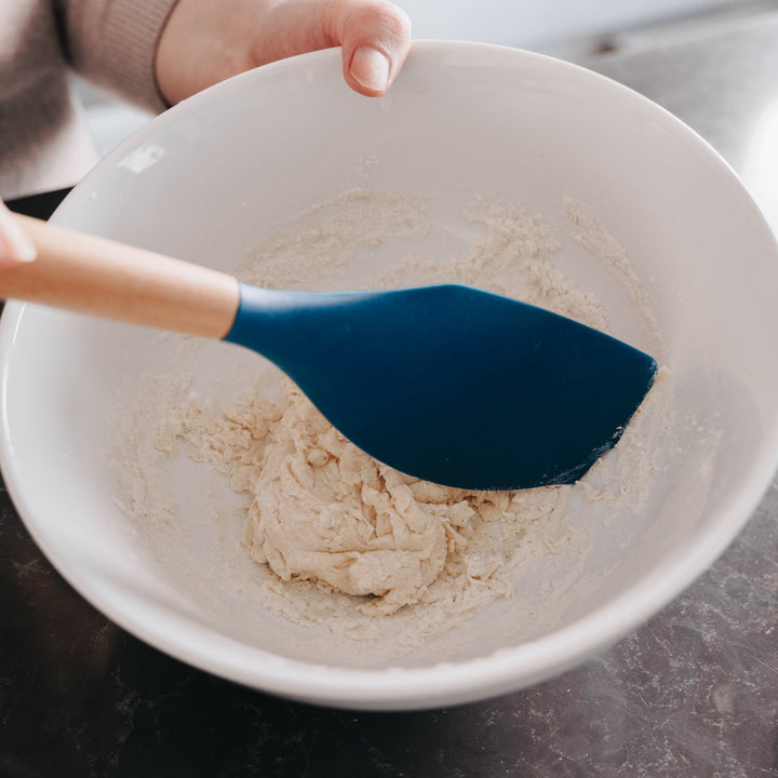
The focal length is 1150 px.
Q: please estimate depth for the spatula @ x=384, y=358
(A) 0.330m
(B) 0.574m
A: A
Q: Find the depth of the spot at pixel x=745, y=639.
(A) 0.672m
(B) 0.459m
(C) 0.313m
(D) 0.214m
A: C
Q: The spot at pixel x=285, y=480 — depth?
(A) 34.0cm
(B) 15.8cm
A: A
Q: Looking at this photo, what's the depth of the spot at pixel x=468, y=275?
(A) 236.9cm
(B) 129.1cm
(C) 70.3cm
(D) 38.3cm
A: D
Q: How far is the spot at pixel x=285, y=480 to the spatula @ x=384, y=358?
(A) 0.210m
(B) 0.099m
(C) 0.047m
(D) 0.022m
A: C
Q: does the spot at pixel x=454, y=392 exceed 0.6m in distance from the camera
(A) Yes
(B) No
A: B
